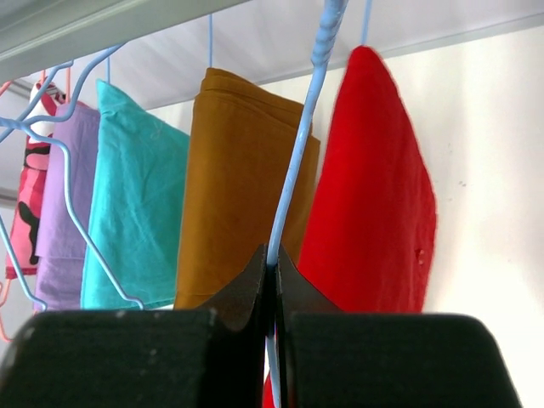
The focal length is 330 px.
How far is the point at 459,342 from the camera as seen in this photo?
0.107ft

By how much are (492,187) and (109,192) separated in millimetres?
494

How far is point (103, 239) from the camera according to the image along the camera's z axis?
0.38 meters

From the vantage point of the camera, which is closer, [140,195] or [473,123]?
[140,195]

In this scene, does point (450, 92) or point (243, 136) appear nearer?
point (243, 136)

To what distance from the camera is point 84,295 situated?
362 mm

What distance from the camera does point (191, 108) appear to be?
0.78 m

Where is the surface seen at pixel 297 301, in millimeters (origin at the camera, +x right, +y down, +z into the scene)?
(5, 24, 82)

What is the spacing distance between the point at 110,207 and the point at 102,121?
0.10 meters

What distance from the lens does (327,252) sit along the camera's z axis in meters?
0.21

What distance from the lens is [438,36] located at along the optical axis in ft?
1.75

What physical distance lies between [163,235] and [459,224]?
1.327 ft

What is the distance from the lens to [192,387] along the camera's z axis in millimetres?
30

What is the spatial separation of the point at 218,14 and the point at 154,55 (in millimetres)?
188

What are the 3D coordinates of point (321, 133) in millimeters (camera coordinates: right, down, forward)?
(82, -130, 594)

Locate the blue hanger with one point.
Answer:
(290, 182)

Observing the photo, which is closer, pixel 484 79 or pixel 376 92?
pixel 376 92

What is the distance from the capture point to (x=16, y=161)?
771mm
